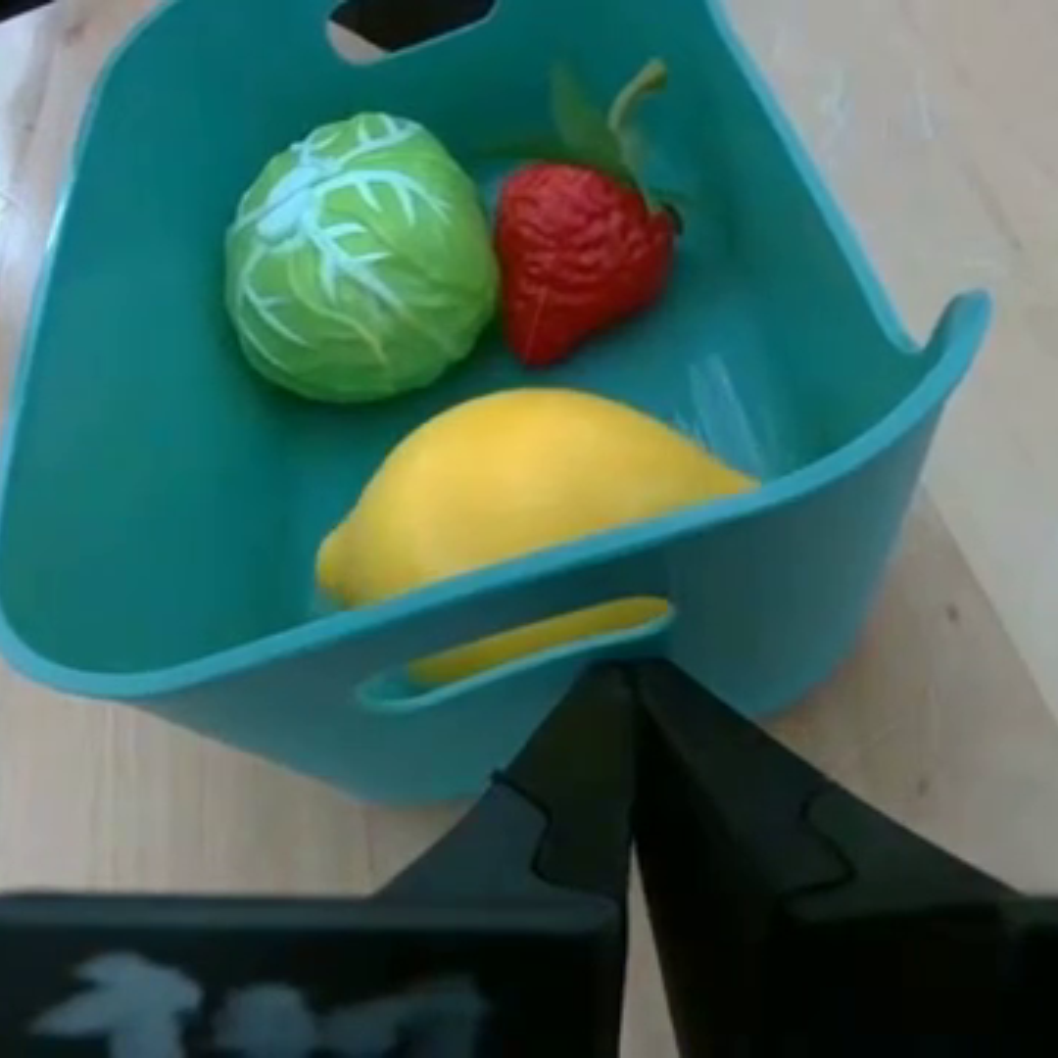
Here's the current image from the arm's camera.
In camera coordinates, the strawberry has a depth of 6 in.
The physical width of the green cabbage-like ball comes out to 2 in.
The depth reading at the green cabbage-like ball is 6 in.
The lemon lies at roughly 5 in from the camera.
